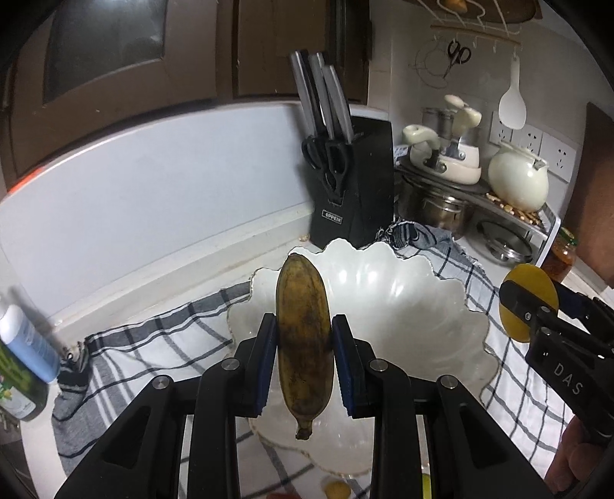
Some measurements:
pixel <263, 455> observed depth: 16.6 cm
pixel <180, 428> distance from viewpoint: 5.4 cm
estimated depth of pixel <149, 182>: 24.3 cm
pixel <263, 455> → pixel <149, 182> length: 33.4 cm
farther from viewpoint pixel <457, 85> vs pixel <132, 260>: Pixel <457, 85>
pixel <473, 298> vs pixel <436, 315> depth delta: 5.0 cm
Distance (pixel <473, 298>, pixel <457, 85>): 48.1 cm
